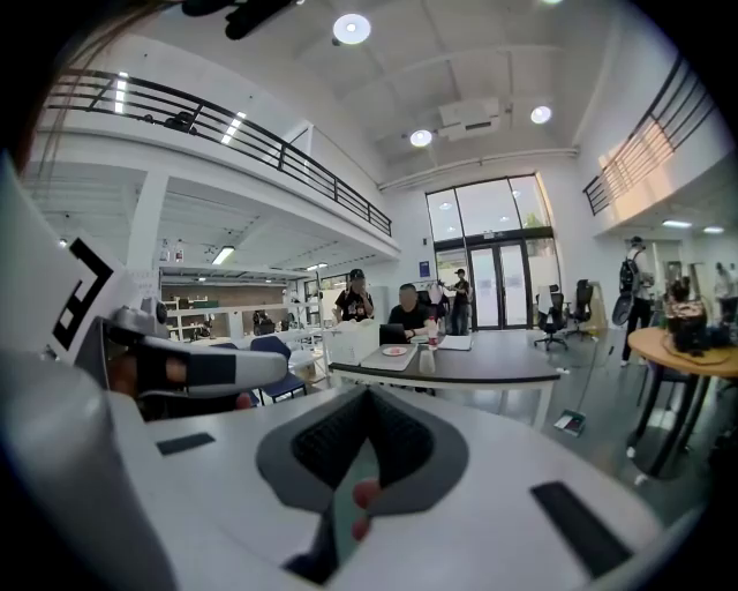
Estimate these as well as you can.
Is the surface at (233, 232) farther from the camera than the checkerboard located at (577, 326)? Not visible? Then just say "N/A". N/A
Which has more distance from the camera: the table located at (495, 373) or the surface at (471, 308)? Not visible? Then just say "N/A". surface at (471, 308)
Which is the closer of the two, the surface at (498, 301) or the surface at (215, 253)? surface at (215, 253)
